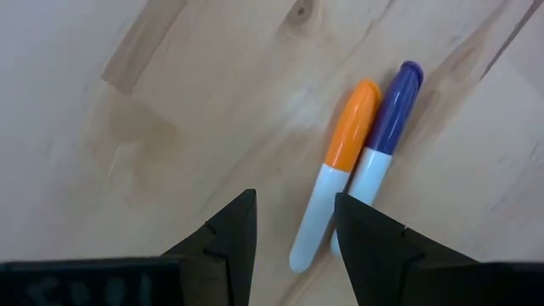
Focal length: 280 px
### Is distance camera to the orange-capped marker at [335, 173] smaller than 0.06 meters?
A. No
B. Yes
A

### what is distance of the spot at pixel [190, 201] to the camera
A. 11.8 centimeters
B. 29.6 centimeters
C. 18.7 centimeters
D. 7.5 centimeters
A

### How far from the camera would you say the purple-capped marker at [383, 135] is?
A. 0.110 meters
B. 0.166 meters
A

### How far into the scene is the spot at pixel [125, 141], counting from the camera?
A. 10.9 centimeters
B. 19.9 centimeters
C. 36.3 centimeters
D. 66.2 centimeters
A

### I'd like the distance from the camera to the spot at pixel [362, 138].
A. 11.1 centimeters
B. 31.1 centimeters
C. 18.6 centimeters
A

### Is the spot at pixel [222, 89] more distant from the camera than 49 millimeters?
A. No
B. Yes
B

